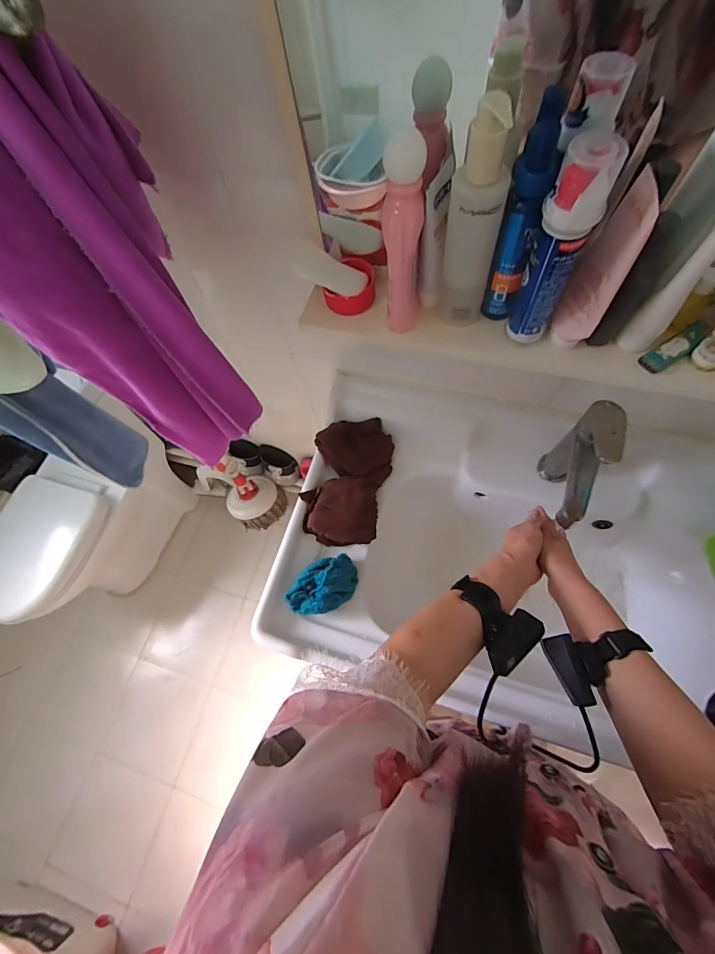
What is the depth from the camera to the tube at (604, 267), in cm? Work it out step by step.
Edges: (655, 177), (557, 344)
True size parallel to the image plane ≈ 17.5 cm
Size in the image = √((655 - 557)² + (344 - 177)²) = 194 px
Focal length ≈ 390 px
Depth = focal length · true size / size in the image = 390 · 17.5 / 194 = 35.2 cm
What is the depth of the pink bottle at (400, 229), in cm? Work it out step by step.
Edges: (405, 126), (398, 333)
True size parallel to the image plane ≈ 19.5 cm
Size in the image = √((405 - 398)² + (333 - 126)²) = 207 px
Depth = focal length · true size / size in the image = 390 · 19.5 / 207 = 36.7 cm
